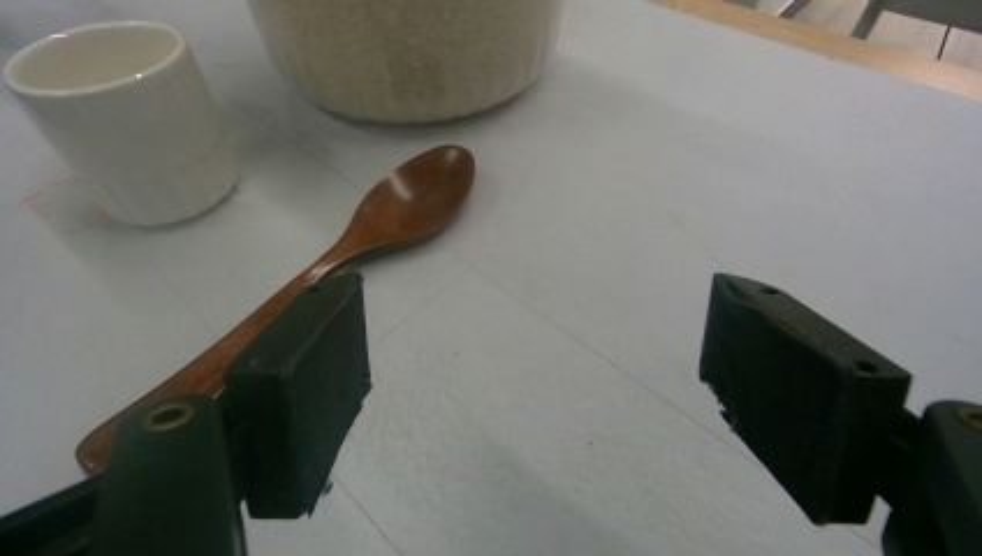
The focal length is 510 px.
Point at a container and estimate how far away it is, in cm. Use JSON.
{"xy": [390, 61], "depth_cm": 23.3}
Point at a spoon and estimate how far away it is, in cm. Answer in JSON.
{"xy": [411, 205], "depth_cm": 22.1}
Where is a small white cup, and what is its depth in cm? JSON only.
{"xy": [107, 86], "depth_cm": 17.8}
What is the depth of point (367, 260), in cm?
21.7
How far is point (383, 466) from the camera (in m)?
0.16
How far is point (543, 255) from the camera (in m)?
0.22
